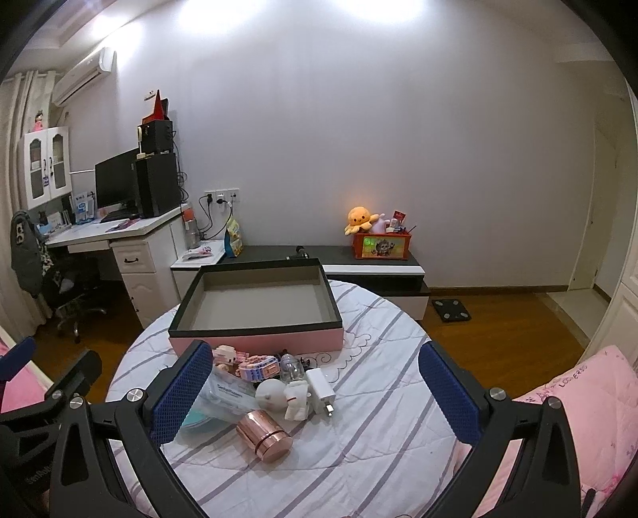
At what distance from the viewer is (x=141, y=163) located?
103.2cm

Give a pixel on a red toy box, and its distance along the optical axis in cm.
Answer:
(383,245), 138.0 cm

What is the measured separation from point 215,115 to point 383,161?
109.9cm

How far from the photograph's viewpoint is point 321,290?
0.543 metres

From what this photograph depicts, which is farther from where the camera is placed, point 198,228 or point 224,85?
point 198,228

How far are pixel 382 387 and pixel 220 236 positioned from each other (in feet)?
4.989

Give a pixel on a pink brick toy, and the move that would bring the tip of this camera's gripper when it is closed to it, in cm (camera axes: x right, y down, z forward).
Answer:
(257, 365), offset (-7.4, 8.2, 16.7)

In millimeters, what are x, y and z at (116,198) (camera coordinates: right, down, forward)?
(-1420, -537, 1283)

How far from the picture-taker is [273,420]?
243 mm

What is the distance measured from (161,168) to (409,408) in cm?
157.1

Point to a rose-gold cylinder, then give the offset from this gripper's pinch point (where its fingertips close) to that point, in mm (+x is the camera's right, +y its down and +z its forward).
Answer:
[263,436], offset (-55, 137, 86)

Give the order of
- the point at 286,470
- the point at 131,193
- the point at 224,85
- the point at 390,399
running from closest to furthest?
the point at 286,470 → the point at 390,399 → the point at 224,85 → the point at 131,193

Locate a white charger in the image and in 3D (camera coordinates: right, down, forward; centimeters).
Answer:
(321, 389), at (0.9, 14.4, 28.2)

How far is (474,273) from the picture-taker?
1677mm

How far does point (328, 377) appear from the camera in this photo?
33.6cm

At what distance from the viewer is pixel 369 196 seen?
4.802 feet

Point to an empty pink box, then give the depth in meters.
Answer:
(255, 338), 0.353 meters

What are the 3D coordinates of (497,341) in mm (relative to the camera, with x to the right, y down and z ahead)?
(1214, 455, 1257)

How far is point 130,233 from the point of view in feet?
3.331

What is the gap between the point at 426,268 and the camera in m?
1.673

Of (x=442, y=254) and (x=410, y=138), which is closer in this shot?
(x=410, y=138)

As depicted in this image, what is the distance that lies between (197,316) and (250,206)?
3.893ft

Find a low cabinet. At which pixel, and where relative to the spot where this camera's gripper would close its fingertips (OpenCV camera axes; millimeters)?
[359, 263], offset (253, -91, 1240)
